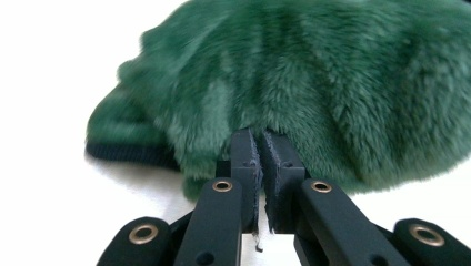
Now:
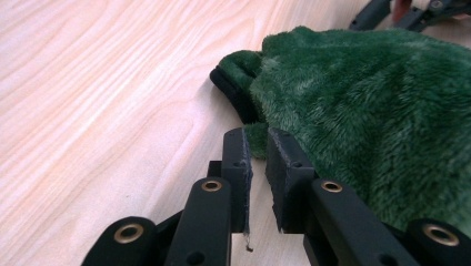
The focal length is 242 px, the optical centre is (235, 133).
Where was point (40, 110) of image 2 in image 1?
out of view
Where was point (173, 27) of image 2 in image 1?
out of view
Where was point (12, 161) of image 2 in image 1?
out of view
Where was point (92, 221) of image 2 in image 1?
out of view
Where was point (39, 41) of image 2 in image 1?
out of view
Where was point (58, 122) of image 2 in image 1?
out of view
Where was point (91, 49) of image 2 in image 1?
out of view
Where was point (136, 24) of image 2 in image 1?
out of view
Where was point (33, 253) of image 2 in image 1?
out of view
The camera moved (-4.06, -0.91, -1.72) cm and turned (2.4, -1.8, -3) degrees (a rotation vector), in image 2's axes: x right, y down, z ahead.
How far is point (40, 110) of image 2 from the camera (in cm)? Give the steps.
Match in image 1: out of view, so can't triangulate
Estimated depth ≈ 16.1 cm
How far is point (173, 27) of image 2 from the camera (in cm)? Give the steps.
Match in image 1: out of view, so can't triangulate
Estimated depth ≈ 21.4 cm
